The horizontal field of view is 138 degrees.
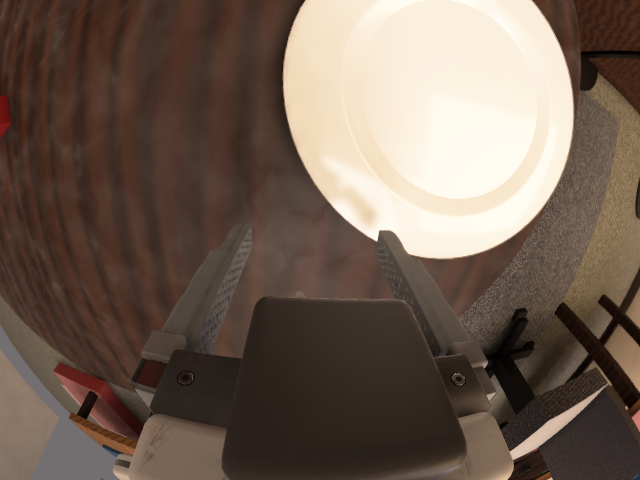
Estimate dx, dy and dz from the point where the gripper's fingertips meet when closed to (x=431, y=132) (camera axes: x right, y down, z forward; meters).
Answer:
(0.083, -0.076, -0.002)

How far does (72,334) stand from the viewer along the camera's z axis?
0.27m

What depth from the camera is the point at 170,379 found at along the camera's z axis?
0.05 meters

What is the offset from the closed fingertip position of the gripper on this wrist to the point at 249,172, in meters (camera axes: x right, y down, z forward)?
(-0.048, -0.047, 0.013)

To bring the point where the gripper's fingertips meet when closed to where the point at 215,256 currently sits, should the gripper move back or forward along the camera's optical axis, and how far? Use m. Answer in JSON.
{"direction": "back", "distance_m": 0.047}

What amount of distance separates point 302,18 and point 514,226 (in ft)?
0.77

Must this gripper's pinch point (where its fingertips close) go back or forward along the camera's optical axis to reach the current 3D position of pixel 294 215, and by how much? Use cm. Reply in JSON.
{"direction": "forward", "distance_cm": 2.9}

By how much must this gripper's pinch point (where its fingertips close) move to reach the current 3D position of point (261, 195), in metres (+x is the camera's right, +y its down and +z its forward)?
(-0.040, -0.032, 0.021)

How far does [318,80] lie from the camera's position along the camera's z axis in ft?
0.48

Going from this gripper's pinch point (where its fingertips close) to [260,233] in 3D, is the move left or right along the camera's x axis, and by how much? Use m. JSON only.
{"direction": "left", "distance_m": 0.043}

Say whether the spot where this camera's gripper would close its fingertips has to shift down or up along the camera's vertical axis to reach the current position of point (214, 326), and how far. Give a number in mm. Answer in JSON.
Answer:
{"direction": "down", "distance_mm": 35}

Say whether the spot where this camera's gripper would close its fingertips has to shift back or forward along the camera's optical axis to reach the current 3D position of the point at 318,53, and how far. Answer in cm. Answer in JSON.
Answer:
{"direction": "back", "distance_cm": 3.1}

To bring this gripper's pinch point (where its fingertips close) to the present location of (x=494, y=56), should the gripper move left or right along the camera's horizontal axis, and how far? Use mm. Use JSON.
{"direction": "right", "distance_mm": 137}

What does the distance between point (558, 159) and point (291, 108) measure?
0.24 metres

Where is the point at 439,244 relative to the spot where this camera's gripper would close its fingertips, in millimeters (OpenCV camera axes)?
(100, 5, 31)

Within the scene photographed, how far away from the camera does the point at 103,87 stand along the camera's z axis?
5.51 inches

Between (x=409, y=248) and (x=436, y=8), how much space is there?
0.616ft

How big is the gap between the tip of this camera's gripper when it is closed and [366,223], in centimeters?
4.4

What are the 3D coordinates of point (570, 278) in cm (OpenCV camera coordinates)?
(118.7, 18.2, 84.7)

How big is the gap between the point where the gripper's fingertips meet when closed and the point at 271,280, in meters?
0.08
